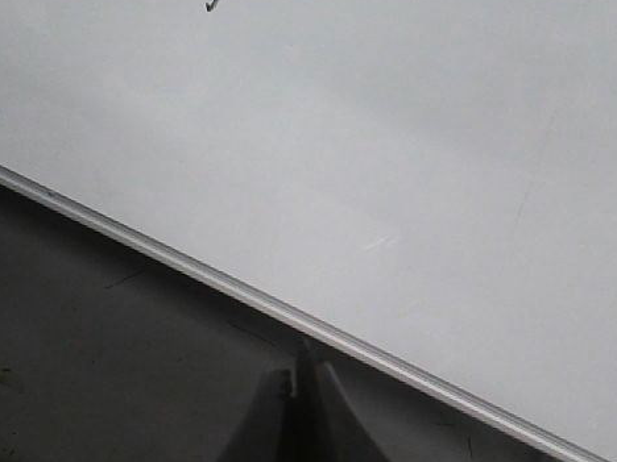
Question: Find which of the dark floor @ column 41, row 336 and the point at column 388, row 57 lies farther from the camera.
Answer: My answer is the dark floor @ column 41, row 336.

